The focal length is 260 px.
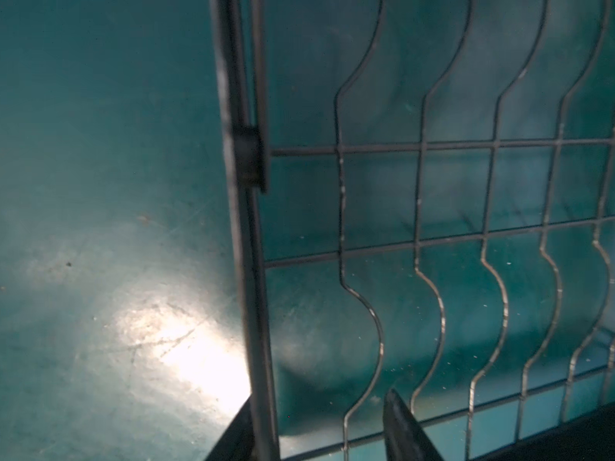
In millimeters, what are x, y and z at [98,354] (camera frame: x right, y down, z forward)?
(-89, 49, 111)

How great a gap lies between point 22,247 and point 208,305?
0.068m

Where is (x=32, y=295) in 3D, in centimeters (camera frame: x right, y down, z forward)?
(-10.6, 2.3, 10.4)

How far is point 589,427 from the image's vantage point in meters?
0.139

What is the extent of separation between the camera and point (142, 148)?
10.6 cm

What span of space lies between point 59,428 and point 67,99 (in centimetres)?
12.7

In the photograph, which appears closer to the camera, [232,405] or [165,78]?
[165,78]

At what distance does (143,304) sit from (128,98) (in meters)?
0.075

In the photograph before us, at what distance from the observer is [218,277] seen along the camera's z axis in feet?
0.385

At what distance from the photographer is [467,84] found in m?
0.115

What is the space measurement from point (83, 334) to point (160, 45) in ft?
0.360

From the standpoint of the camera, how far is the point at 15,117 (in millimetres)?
98

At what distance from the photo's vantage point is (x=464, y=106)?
0.116 m

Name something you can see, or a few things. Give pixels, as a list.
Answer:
- thin black metal-wire rack (251, 157)

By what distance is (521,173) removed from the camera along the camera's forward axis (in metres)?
0.125

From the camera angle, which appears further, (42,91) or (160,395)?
(160,395)

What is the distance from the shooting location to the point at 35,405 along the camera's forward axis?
0.109m
